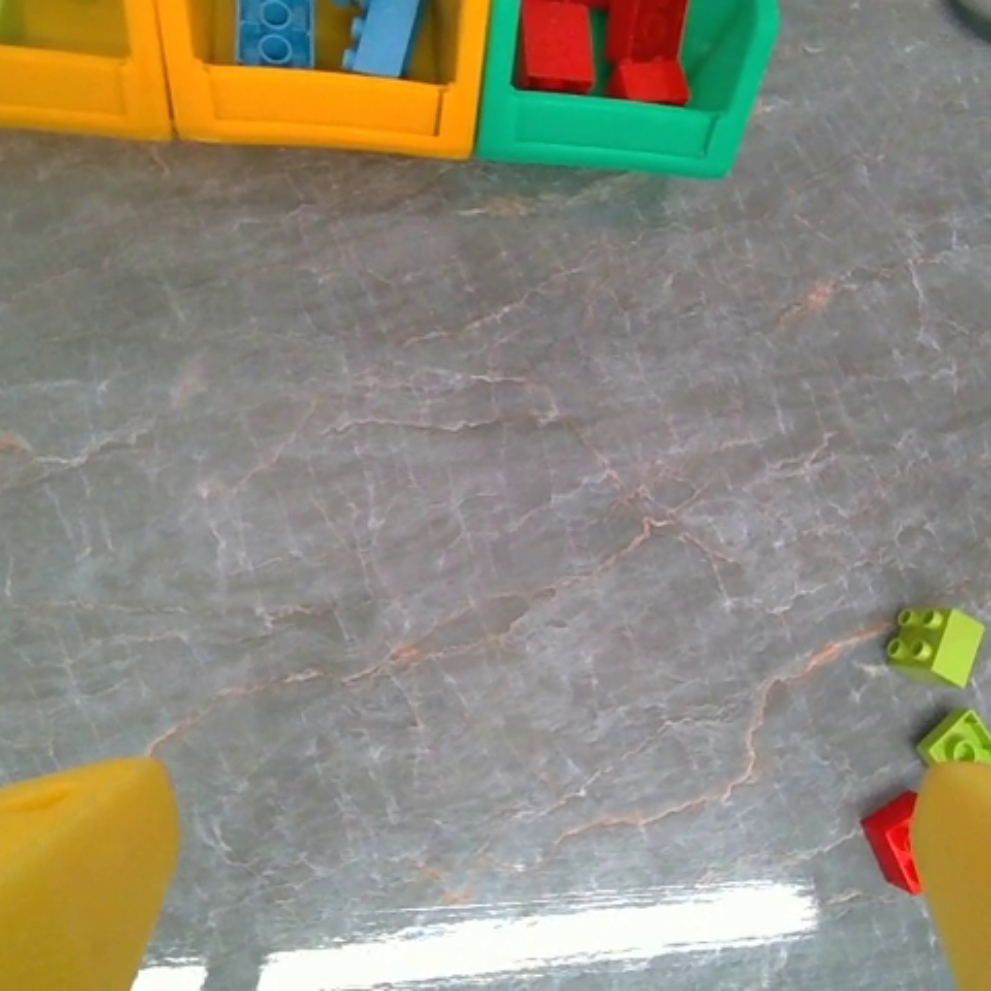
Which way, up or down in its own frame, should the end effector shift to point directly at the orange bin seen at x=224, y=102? For pointing at the orange bin seen at x=224, y=102, the required vertical shift in the tool frame is up.
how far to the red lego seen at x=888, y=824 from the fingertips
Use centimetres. Around 33.7 centimetres, I'd say.
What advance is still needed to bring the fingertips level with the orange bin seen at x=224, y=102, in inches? Approximately 11.1 inches.
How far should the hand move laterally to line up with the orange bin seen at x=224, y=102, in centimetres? 12.7 centimetres to the left to line up with the orange bin seen at x=224, y=102.
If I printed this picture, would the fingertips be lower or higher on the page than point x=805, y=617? The fingertips are lower in the picture.
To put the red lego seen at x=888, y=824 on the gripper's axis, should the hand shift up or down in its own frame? In the end effector's frame, pointing straight at the red lego seen at x=888, y=824 requires the gripper to move down.
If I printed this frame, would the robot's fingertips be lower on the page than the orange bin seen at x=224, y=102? Yes.
